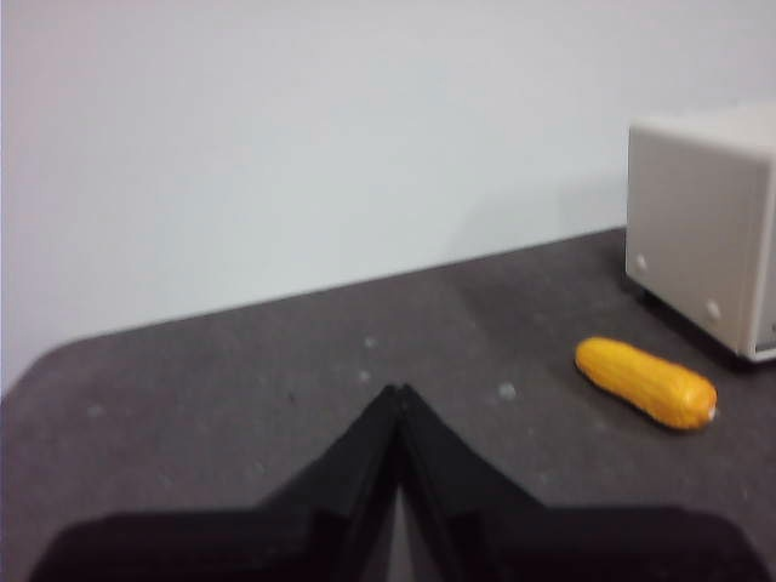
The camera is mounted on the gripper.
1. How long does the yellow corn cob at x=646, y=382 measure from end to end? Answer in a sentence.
The overall length of the yellow corn cob at x=646, y=382 works out to 128 mm.
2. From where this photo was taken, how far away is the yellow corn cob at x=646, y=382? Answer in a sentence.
The range from the camera to the yellow corn cob at x=646, y=382 is 439 mm.
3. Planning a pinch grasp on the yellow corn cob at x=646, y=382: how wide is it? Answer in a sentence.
From the image, the width of the yellow corn cob at x=646, y=382 is estimated at 44 mm.
